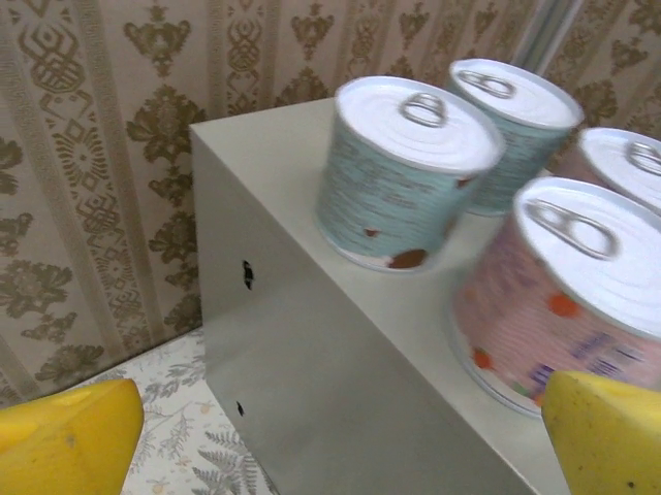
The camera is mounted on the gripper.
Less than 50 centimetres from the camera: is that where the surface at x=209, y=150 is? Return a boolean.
True
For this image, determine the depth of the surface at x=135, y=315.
47.1 centimetres.
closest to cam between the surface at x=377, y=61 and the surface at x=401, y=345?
The surface at x=401, y=345.
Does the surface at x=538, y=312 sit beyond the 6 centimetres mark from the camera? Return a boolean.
True
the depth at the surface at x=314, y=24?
36.9 centimetres.
